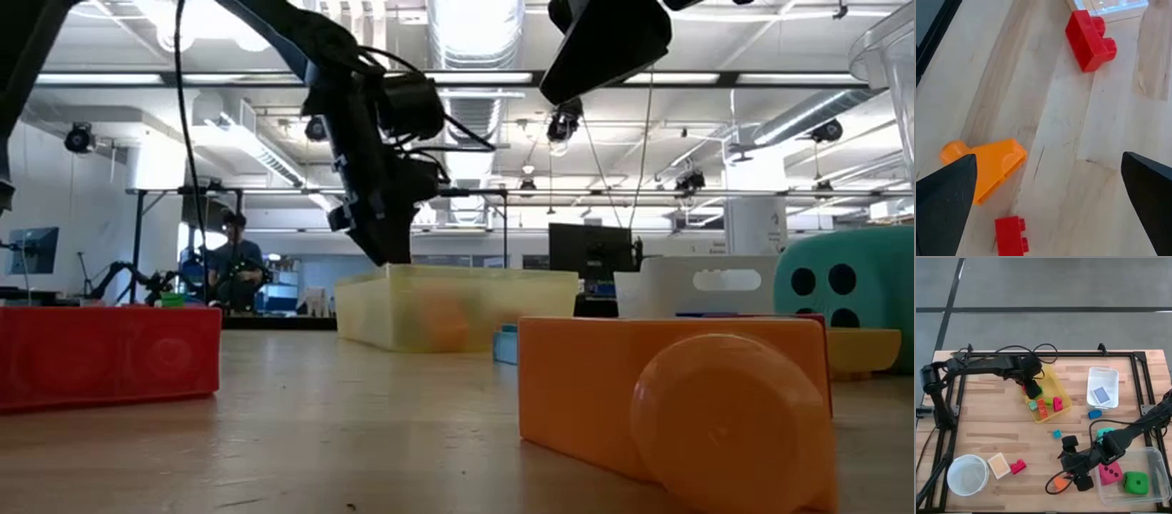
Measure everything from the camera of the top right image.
Prompt: How much should the claw move across and up or down to aim at the orange block at (987, 167), in cm? Roughly is fine.
Response: left by 5 and down by 5

Prompt: How far forward until the jaws are level with the orange block at (987, 167), in cm? Roughly is fine. Number only.
Response: 8

